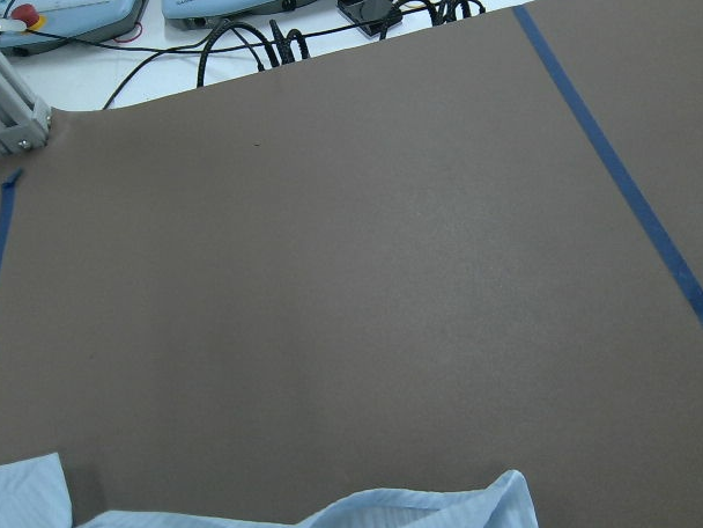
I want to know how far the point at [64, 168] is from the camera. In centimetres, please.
39.7 cm
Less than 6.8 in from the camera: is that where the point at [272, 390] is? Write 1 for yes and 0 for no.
0
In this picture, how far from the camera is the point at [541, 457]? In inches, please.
9.5 in
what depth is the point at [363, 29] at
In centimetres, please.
59.7 cm
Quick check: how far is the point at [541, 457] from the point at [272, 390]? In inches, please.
5.3 in
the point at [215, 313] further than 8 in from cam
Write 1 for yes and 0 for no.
1
